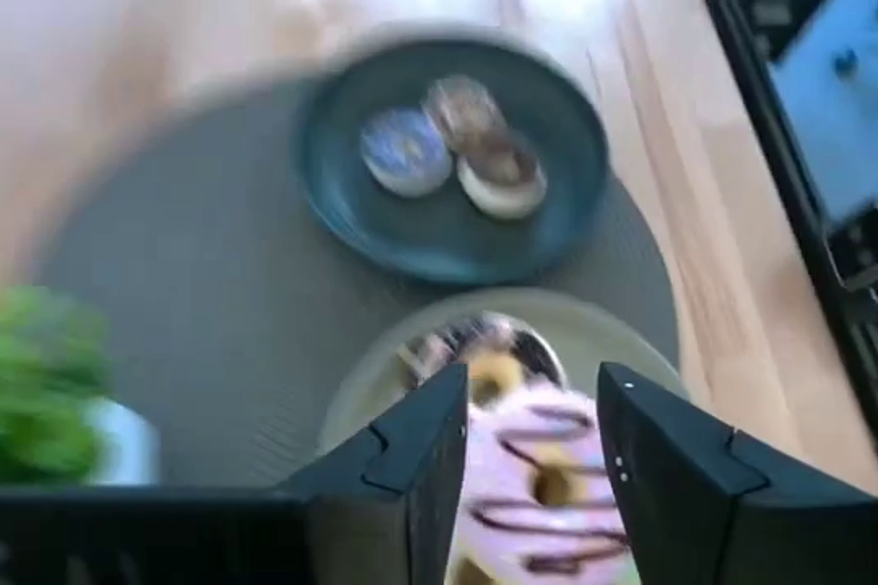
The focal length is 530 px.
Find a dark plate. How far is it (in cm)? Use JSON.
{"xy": [426, 236], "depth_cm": 30.0}
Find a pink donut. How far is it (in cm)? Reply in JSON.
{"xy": [517, 437], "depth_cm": 20.6}
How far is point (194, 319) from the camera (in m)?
0.28
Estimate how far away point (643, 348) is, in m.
0.28
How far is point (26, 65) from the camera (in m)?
0.34
